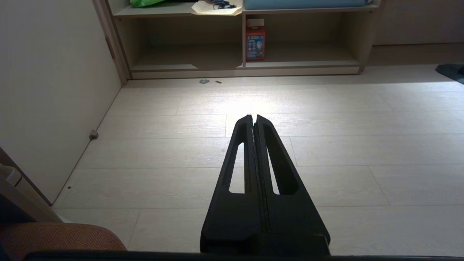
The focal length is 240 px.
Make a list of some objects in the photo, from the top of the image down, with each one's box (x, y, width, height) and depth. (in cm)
white door: [0, 0, 121, 203]; 99.8 cm
red box: [246, 26, 19, 35]; 156.0 cm
wooden shelf: [246, 42, 113, 26]; 172.1 cm
wooden shelf: [131, 43, 111, 29]; 172.4 cm

